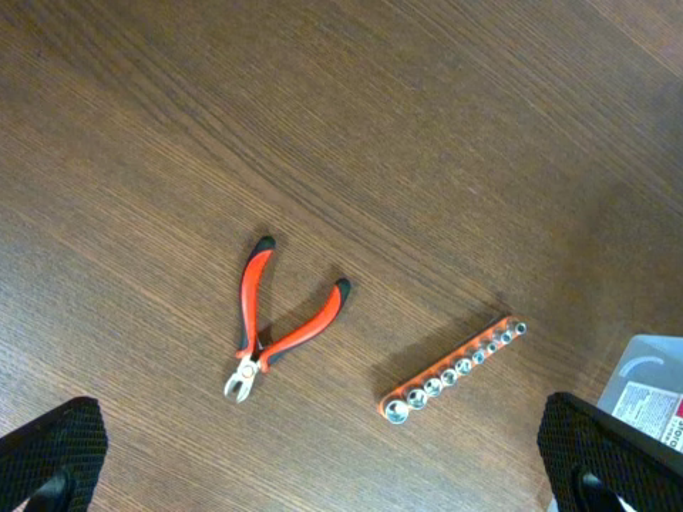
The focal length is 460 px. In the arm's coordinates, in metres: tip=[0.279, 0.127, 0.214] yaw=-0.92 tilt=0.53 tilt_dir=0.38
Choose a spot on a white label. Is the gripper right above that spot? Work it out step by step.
White label: pixel (659, 406)
Where the gripper would land: (273, 324)
Gap right in the image ≈ 0.251 m
Gap up in the image ≈ -0.050 m
Image right, in the arm's axes = (cos(yaw), sin(yaw)) = (cos(-0.92), sin(-0.92)) = (0.606, -0.796)
Image up, in the arm's axes = (-sin(yaw), cos(yaw)) = (0.796, 0.606)
Move = gap right × image right + gap up × image up = 0.251 × (0.606, -0.796) + (-0.050) × (0.796, 0.606) = (0.112, -0.230) m
New position = tip + move = (0.279, 0.127) + (0.112, -0.230) = (0.391, -0.103) m
Length of the move = √(0.112² + (-0.230)²) = 0.256 m
Lined up (within 0.02 m)? 0.256 ≥ 0.02, so no
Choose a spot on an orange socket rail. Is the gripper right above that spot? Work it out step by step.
Orange socket rail: pixel (453, 373)
Where the gripper would land: (273, 324)
Gap right in the image ≈ 0.126 m
Gap up in the image ≈ -0.034 m
Image right, in the arm's axes = (cos(yaw), sin(yaw)) = (cos(-0.92), sin(-0.92)) = (0.606, -0.796)
Image up, in the arm's axes = (-sin(yaw), cos(yaw)) = (0.796, 0.606)
Move = gap right × image right + gap up × image up = 0.126 × (0.606, -0.796) + (-0.034) × (0.796, 0.606) = (0.049, -0.121) m
New position = tip + move = (0.279, 0.127) + (0.049, -0.121) = (0.328, 0.006) m
Length of the move = √(0.049² + (-0.121)²) = 0.131 m
Lined up (within 0.02 m)? 0.131 ≥ 0.02, so no
